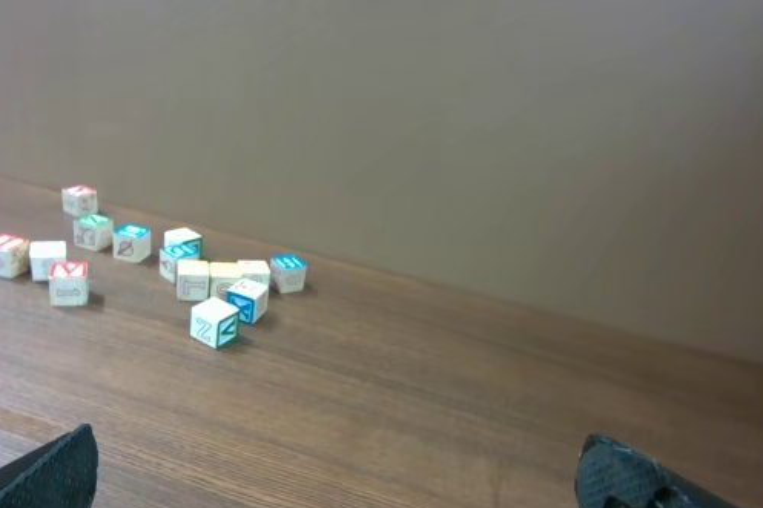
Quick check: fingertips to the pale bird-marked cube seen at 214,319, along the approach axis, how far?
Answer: The forward offset of the pale bird-marked cube seen at 214,319 from the gripper's fingertips along the tool axis is 29.4 centimeters.
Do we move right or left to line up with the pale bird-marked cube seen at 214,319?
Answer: For alignment with the pale bird-marked cube seen at 214,319, the direction of travel is left.
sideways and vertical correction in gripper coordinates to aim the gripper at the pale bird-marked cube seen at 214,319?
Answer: The sideways and vertical offset from the gripper's axis to the pale bird-marked cube seen at 214,319 is 10.6 centimeters to the left and 13.8 centimeters down.
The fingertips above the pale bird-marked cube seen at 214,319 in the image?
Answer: No.
